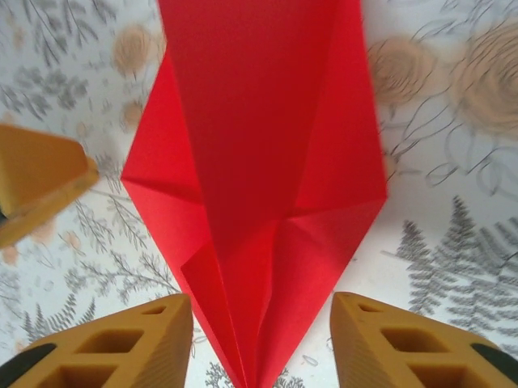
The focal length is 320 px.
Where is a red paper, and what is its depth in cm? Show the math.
Position in the image: (254, 178)
Edges: (129, 194), (385, 194)
Apparent size = 385 - 129 = 256 px
Physical size ≈ 10.7 cm
Distance = focal length * physical size / apparent size = 320 * 10.7 / 256 = 13.4 cm
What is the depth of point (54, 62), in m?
0.22
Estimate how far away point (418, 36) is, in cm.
12.2
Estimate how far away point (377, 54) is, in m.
0.13
